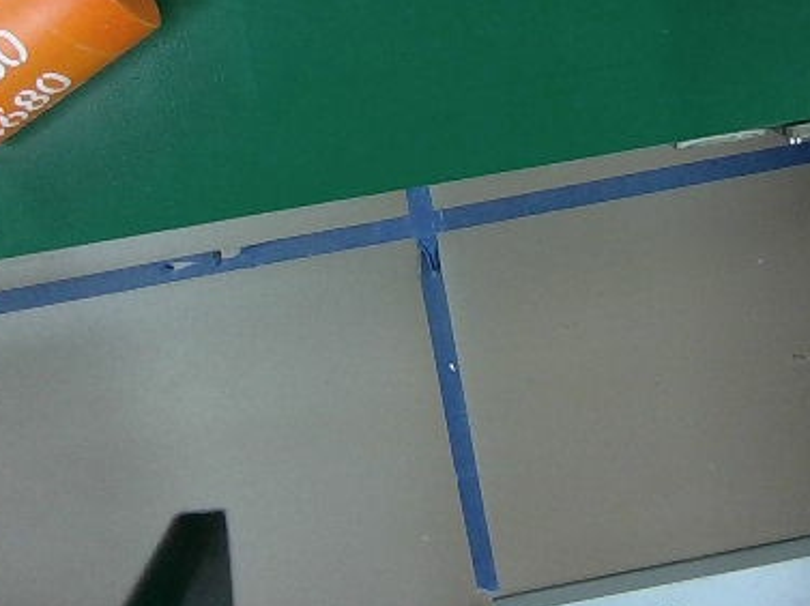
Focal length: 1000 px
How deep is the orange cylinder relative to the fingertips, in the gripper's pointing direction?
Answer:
6.2 inches.
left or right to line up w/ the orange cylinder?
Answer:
Left.
